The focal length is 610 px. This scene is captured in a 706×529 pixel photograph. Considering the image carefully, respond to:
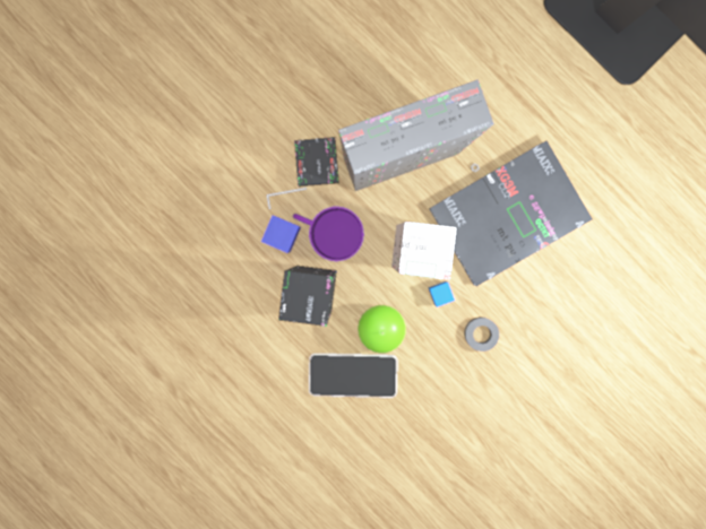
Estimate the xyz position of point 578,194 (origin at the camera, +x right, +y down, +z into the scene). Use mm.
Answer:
(386, -119, 1039)

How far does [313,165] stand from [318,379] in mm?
372

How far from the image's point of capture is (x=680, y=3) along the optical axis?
0.905 meters

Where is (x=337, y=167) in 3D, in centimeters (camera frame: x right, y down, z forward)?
(-2.6, -16.6, 103.7)

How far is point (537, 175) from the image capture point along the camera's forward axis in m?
1.038

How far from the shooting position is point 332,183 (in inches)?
41.45

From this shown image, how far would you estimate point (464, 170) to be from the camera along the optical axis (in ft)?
3.481

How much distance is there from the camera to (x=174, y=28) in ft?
3.459

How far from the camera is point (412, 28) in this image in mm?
1051

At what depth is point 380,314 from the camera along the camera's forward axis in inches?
39.59

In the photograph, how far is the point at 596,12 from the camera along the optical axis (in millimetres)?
1036

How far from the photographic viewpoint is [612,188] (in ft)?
3.479

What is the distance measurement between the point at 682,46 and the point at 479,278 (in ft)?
1.764

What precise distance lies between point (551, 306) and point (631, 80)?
0.414 m

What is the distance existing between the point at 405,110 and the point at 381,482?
25.99 inches

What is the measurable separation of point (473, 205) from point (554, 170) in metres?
0.151

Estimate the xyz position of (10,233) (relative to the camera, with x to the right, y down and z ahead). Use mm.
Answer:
(-607, -56, 1072)
